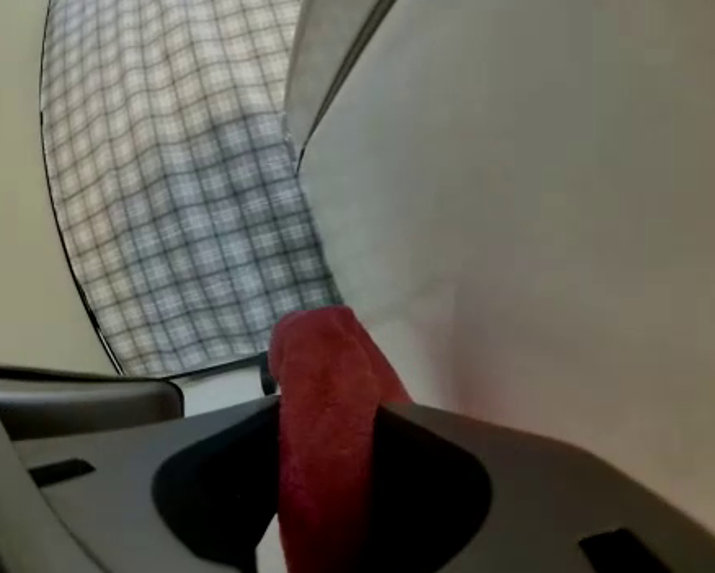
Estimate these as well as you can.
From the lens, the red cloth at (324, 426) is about 81 millimetres away.
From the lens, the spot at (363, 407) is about 87 millimetres away.
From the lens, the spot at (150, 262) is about 454 millimetres away.
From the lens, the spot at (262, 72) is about 409 millimetres away.
